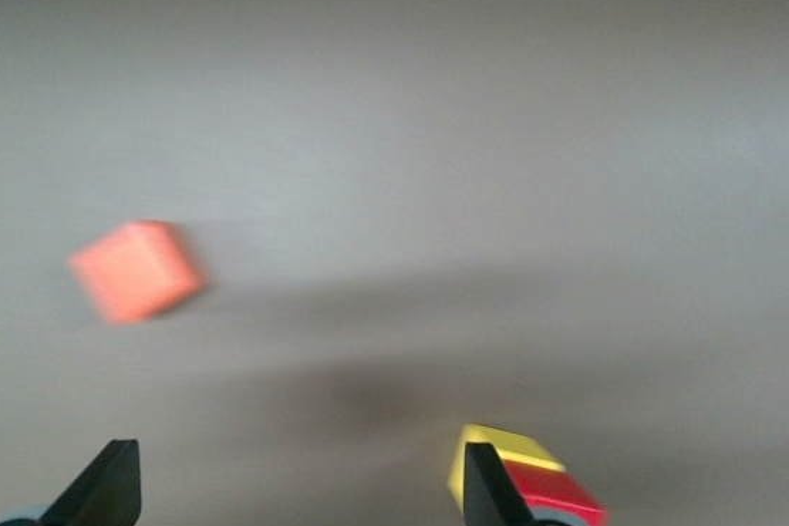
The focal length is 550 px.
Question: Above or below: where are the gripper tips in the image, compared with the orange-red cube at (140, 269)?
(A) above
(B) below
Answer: B

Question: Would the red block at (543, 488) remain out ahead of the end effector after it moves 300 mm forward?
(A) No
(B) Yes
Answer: A

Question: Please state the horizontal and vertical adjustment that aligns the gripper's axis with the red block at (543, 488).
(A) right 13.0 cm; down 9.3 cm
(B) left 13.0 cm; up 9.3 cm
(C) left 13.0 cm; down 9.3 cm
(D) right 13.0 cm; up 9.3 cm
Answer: A

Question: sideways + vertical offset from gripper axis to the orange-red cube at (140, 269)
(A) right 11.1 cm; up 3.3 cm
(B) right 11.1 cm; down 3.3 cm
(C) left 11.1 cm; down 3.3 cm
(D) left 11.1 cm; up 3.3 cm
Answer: D

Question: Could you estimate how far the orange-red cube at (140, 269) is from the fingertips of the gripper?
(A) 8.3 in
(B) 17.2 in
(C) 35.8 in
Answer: A

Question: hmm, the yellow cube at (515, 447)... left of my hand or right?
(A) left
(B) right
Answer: B

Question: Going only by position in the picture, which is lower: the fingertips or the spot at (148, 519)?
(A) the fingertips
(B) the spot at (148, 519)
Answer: B

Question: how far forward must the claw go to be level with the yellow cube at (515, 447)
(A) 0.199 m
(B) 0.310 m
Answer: A

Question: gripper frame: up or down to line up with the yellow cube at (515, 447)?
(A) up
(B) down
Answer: B

